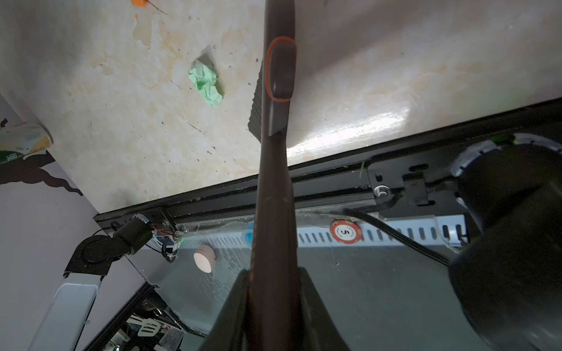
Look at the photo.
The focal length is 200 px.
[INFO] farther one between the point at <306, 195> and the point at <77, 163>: The point at <77, 163>.
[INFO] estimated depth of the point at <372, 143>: 205 millimetres.
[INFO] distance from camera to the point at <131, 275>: 690 millimetres.
